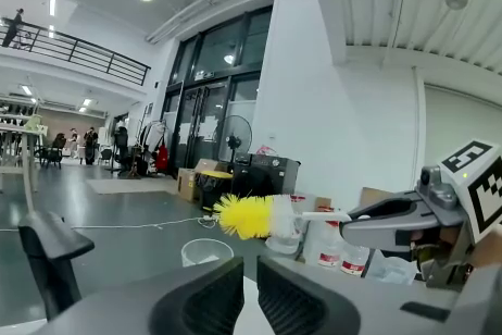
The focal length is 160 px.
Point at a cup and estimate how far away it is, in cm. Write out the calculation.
Pixel: (208, 251)
Opposite edges: (181, 254), (231, 247)
Size in the image = sqrt((231 - 181)**2 + (254 - 247)**2) = 50 px
Real size ~ 8.2 cm
Distance = focal length * real size / size in the image = 160 * 8.2 / 50 = 26.2 cm
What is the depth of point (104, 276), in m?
0.677
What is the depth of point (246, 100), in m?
3.064
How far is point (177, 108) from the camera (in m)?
3.993
